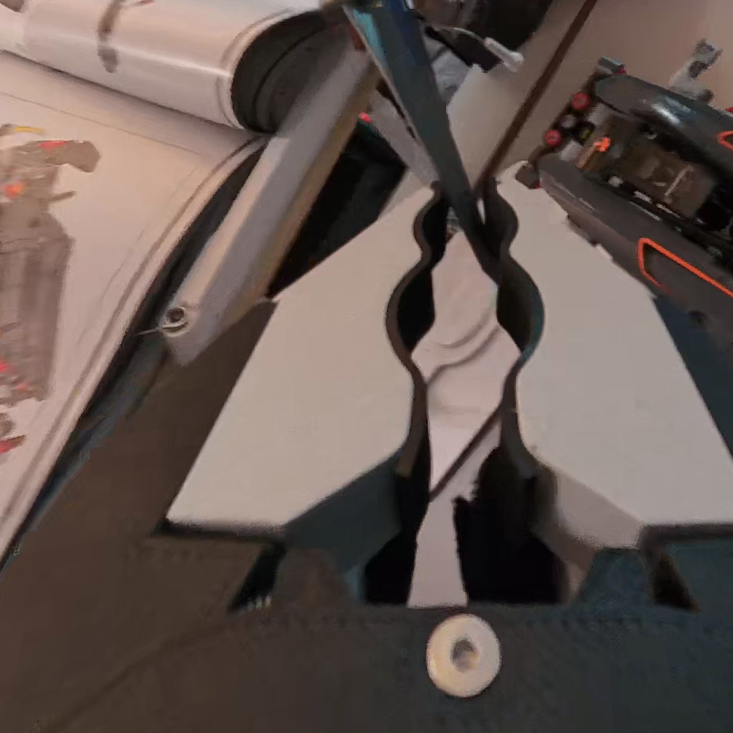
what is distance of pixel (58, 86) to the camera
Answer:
About 314 mm from the camera.
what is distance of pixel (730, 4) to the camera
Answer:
About 301 mm from the camera.
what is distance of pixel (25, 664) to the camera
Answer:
About 65 mm from the camera.
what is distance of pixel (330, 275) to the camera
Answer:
About 102 mm from the camera.
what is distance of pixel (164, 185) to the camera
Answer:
About 271 mm from the camera.
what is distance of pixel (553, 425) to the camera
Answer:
About 74 mm from the camera.
